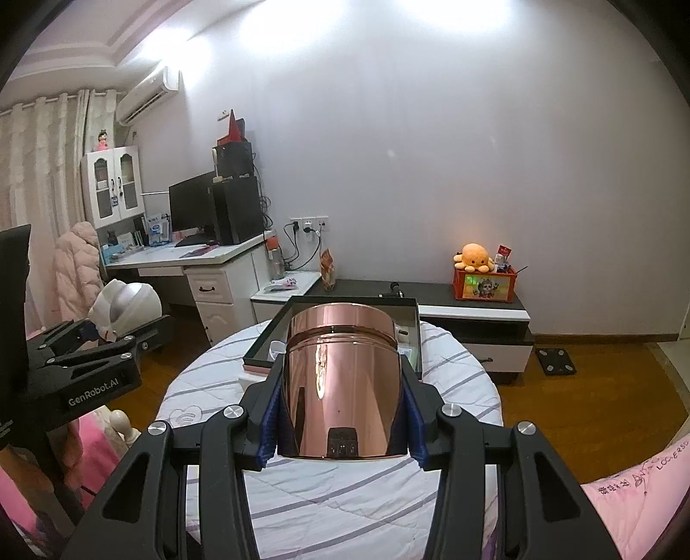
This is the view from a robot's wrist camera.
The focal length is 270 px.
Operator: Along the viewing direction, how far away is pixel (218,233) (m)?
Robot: It's about 1.4 m away.
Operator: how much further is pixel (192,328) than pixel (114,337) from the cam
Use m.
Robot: Roughly 1.9 m farther from the camera.
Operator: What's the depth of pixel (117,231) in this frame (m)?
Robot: 1.8 m.
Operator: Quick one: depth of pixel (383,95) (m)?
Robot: It's about 1.1 m away.
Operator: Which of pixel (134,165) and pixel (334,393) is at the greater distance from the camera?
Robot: Pixel (134,165), by depth.
